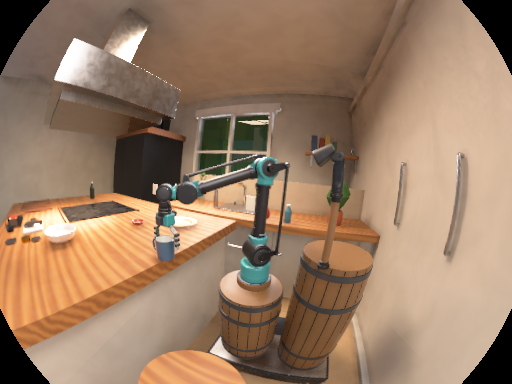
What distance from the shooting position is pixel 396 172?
1.04 metres

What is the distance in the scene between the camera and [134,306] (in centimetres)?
49.4

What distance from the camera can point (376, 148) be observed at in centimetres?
148.3

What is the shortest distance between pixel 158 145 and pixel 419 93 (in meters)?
3.69

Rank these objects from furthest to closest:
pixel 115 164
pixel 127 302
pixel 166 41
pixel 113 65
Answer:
pixel 115 164
pixel 166 41
pixel 113 65
pixel 127 302

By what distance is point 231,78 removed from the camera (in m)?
2.38

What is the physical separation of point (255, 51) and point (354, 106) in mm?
1715

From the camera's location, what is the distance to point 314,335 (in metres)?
0.58

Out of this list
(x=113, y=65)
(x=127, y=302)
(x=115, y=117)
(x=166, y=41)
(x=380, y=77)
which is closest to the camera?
(x=127, y=302)

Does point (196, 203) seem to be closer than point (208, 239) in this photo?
No

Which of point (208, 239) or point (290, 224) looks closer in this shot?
point (208, 239)

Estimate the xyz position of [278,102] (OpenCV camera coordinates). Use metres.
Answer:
(0.423, -1.684, 2.867)

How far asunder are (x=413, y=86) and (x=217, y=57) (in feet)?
7.48

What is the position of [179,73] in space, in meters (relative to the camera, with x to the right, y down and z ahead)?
(-1.257, -1.947, 2.110)

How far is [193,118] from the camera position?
344.0 centimetres

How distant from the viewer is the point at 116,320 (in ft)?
1.25

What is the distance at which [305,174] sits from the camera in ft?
9.30

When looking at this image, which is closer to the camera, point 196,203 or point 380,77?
point 380,77

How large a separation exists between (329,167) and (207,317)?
2738 millimetres

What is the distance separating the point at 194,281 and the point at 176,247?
1.572ft

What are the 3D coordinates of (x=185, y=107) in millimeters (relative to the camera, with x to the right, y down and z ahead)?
(-1702, -2040, 3499)

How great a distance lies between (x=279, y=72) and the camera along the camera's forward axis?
6.942 ft

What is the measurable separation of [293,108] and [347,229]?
2.34 metres
